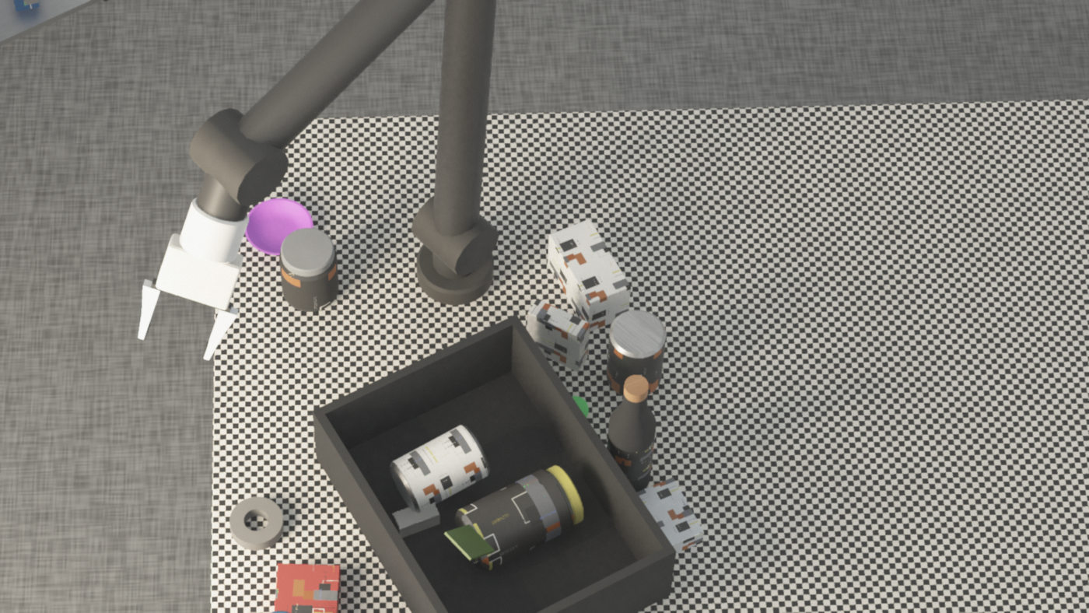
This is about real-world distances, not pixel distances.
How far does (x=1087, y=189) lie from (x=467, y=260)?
2.928 feet

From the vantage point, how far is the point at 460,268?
3892mm

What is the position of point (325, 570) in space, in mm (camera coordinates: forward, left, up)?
(3717, 278, -335)

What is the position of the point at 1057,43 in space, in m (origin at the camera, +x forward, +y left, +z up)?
(5.303, -0.928, 0.475)

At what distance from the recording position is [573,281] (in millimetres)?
3922

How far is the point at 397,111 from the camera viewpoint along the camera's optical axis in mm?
5184

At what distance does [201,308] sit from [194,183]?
0.850 ft

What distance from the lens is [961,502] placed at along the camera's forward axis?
3.826 m

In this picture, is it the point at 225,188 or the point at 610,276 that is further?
the point at 610,276

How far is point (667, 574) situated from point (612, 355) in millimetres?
321

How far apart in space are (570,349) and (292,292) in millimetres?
381

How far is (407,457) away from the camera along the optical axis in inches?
147.04

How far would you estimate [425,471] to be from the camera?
371.7 centimetres

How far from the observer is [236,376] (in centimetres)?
390.2

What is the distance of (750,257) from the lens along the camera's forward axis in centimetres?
402.5

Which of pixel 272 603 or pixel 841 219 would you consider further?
pixel 841 219

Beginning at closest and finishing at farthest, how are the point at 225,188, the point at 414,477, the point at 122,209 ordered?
the point at 225,188 < the point at 414,477 < the point at 122,209
